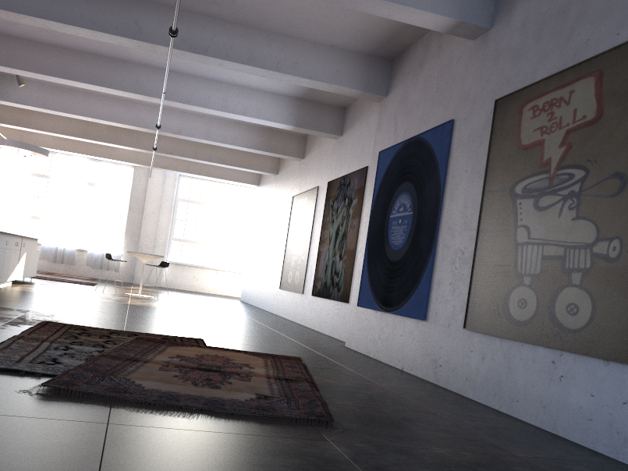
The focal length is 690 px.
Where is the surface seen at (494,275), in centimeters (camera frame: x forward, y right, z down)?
(583, 154, 34)

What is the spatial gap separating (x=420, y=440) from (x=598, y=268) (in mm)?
1739

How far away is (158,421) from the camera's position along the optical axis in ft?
11.3

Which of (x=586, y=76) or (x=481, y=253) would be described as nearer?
(x=586, y=76)

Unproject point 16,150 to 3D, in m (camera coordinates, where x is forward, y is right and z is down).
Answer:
(14.42, -6.08, -1.74)

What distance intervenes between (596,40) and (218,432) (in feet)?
12.6

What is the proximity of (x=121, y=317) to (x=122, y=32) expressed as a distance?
360 centimetres

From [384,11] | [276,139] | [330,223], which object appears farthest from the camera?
[276,139]

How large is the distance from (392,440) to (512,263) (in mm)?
2384

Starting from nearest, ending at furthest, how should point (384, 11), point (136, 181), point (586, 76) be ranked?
point (586, 76) → point (384, 11) → point (136, 181)

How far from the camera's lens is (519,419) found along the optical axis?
509 cm

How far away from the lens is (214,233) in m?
23.4

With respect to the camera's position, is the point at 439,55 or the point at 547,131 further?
the point at 439,55

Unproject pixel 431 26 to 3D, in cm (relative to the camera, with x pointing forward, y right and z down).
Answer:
(689, 115, -205)

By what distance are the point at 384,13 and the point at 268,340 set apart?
422cm

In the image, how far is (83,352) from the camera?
532cm

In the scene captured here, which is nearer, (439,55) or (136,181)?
(439,55)

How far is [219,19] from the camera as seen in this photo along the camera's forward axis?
901 centimetres

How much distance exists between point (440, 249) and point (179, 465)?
187 inches

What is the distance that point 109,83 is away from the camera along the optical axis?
11436 mm

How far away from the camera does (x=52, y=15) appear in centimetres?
851

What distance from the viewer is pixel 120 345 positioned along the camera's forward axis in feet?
19.7

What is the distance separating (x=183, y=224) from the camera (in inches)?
912
